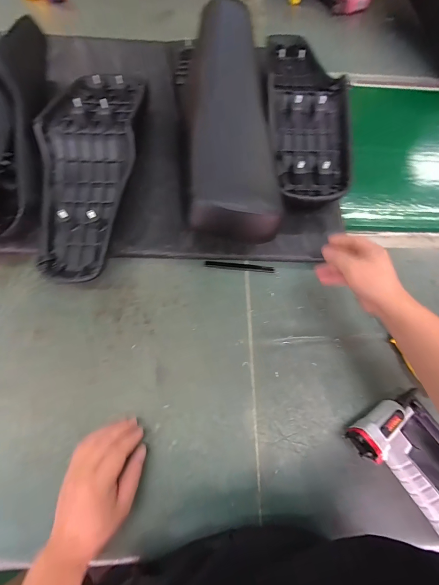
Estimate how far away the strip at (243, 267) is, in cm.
55.7
